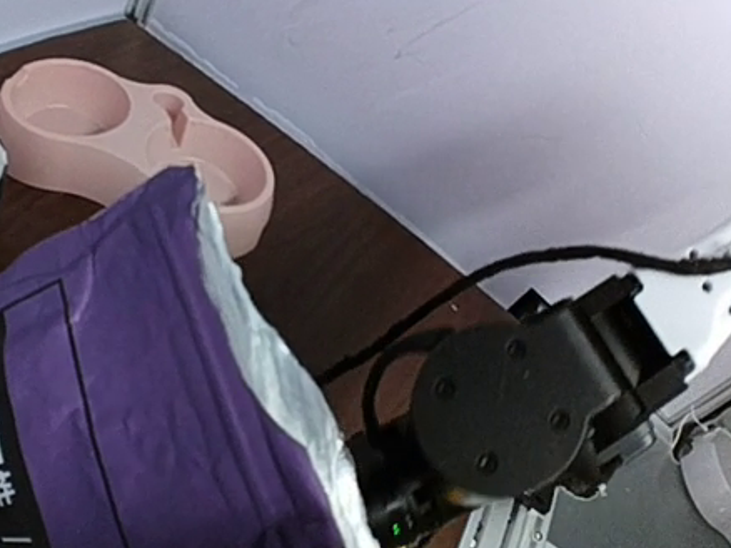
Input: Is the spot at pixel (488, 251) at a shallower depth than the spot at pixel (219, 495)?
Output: No
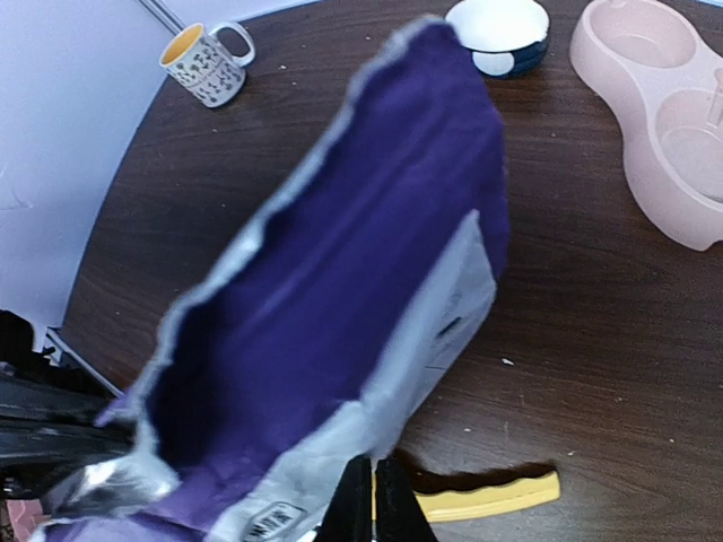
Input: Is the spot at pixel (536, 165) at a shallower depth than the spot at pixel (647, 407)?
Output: No
